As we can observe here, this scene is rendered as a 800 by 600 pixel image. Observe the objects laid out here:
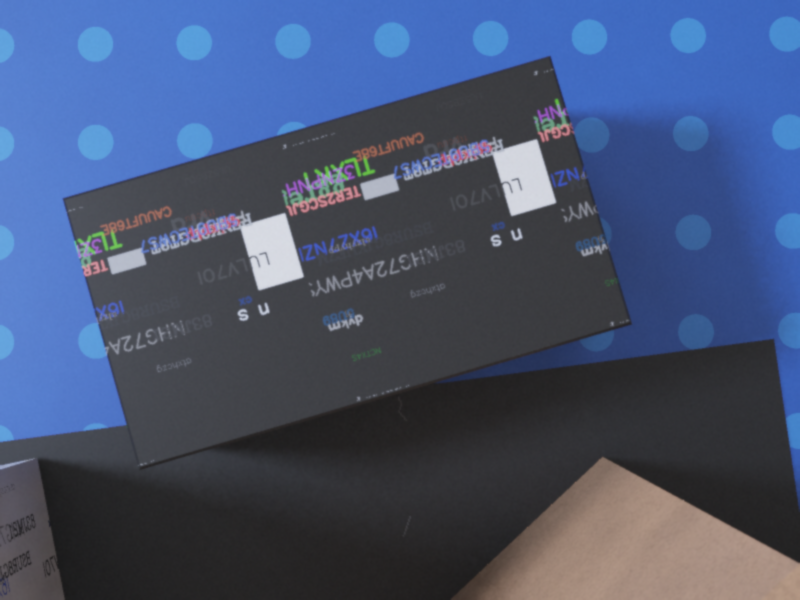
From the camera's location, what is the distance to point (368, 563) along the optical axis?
1.125ft

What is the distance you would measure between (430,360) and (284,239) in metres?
0.049

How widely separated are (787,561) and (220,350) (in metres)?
0.151

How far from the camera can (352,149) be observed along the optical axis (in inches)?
11.07

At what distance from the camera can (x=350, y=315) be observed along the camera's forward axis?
27.9 centimetres

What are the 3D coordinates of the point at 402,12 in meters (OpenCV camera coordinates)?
(0.001, -0.092, 0.351)

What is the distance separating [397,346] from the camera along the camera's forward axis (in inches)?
10.99

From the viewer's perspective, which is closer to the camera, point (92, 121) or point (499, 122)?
point (499, 122)

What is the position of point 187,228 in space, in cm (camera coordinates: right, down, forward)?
(-5.5, -1.8, 28.0)

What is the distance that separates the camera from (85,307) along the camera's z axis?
347 mm

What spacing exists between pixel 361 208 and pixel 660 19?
0.442 ft

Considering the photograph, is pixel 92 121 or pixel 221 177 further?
pixel 92 121

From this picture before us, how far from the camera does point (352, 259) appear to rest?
0.280 m

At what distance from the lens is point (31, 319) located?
1.137 ft

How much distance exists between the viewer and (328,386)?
279mm

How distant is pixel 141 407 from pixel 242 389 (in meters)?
0.026

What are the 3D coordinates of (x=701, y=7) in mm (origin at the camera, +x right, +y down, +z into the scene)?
(97, -94, 351)

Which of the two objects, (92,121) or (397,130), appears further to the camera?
(92,121)

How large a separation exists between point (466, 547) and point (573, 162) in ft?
0.431

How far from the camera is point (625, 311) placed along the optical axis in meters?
0.279

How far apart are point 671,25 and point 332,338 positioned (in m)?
0.160
